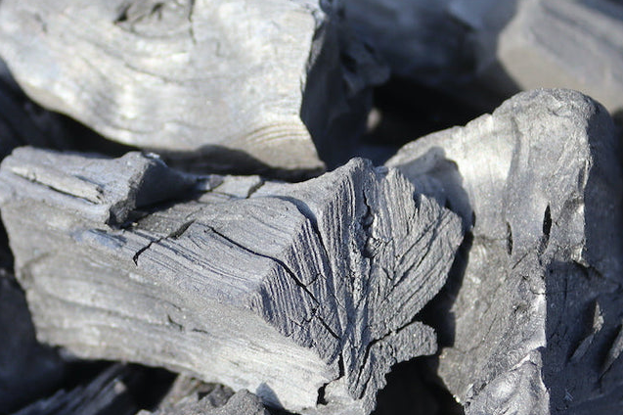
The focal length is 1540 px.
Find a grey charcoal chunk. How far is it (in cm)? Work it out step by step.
Location: (231, 273)
Edges: (8, 230), (426, 300)
Size in the image = sqrt((426 - 8)^2 + (300 - 230)^2) = 424 px
Physical size: about 8.5 cm
Distance from the camera = focal length * physical size / size in the image = 1540 * 8.5 / 424 = 30.9 cm
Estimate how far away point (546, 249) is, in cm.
30.5
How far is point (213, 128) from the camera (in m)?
0.341
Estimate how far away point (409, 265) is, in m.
0.309
